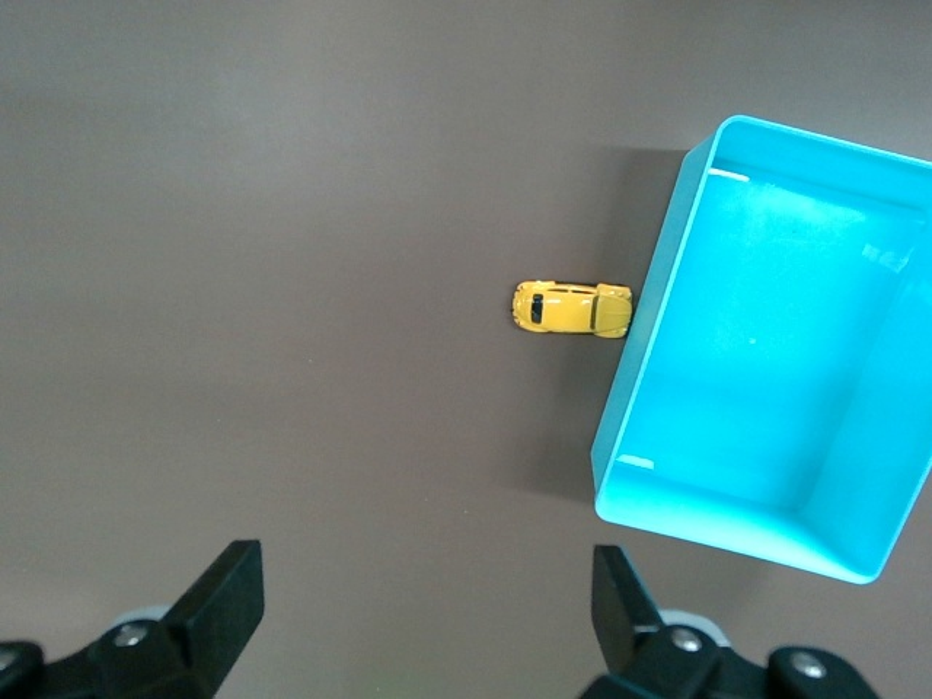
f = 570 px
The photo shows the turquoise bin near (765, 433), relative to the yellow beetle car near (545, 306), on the right.
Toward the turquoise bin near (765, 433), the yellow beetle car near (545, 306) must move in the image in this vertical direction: down.
